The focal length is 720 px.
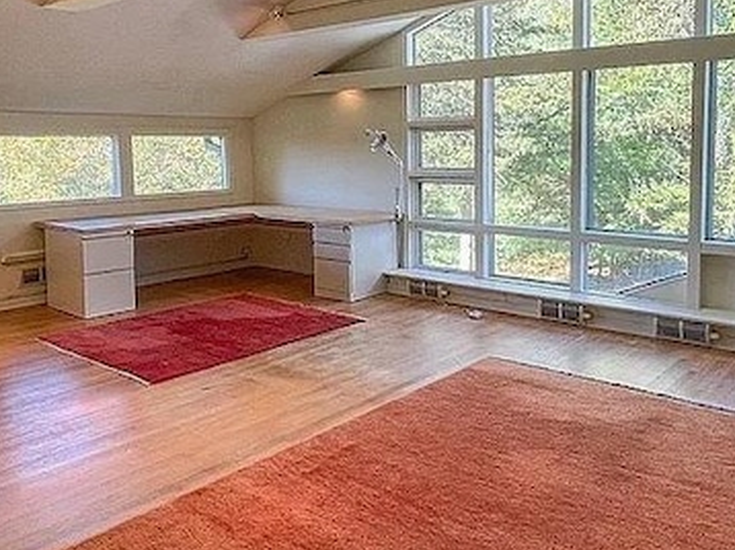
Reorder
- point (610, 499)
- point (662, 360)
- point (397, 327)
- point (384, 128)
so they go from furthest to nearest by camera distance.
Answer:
point (384, 128)
point (397, 327)
point (662, 360)
point (610, 499)

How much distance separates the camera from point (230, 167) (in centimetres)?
842

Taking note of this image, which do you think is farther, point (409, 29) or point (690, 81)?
point (409, 29)

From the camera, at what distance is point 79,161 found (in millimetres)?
7059

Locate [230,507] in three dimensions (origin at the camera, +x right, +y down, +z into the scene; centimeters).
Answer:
(-56, 95, 307)

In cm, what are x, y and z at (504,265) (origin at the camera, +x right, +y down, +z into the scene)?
(126, -10, 666)

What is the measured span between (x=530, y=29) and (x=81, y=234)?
4.24 metres

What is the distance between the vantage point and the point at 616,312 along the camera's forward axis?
18.6 ft

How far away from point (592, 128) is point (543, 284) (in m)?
1.42

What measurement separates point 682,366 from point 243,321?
11.1ft

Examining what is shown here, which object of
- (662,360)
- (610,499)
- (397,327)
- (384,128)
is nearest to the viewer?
(610,499)

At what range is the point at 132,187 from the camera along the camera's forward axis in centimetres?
751

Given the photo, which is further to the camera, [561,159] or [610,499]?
[561,159]

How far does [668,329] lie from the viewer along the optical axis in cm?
544

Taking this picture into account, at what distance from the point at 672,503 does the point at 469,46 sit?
4562mm

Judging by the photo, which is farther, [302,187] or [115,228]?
[302,187]

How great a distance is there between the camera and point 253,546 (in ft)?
9.18

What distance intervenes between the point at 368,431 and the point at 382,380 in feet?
2.70

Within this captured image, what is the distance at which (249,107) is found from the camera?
8118 millimetres

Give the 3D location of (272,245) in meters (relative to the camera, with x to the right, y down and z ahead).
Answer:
(-1.13, -0.37, 8.51)

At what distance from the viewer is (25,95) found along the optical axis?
609 cm

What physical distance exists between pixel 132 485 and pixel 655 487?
229cm

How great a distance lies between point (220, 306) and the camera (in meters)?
6.64
